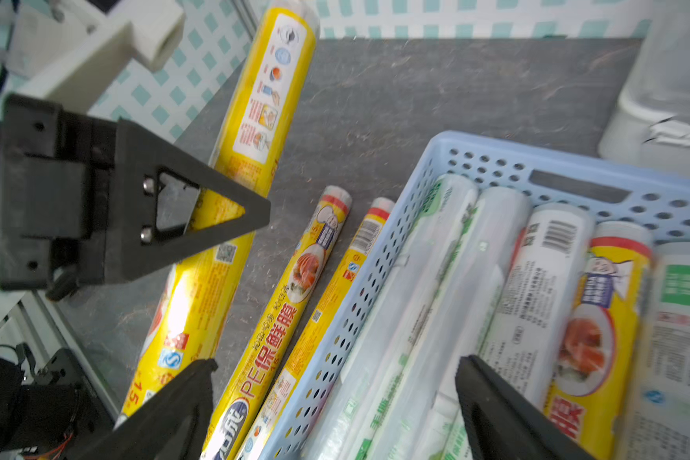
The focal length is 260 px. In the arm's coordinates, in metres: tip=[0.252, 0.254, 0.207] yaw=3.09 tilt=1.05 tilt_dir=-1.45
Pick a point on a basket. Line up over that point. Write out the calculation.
Basket: at (617, 192)
Where the gripper would land: (389, 396)
Error right in the image ≈ 0.204 m
Error up in the image ≈ 0.134 m
Image right, in the arm's axes = (cos(yaw), sin(yaw)) = (cos(3.09), sin(3.09)) = (-0.999, 0.052)
Image up, in the arm's axes = (-sin(yaw), cos(yaw)) = (-0.052, -0.999)
Move = error right × image right + error up × image up = 0.204 × (-0.999, 0.052) + 0.134 × (-0.052, -0.999) = (-0.211, -0.123) m
Target = tip + move = (0.252, 0.254) + (-0.211, -0.123) = (0.041, 0.131) m
Distance to move = √((-0.211)² + (-0.123)²) = 0.244 m
Lined up already (within 0.02 m)? 0.244 ≥ 0.02, so no
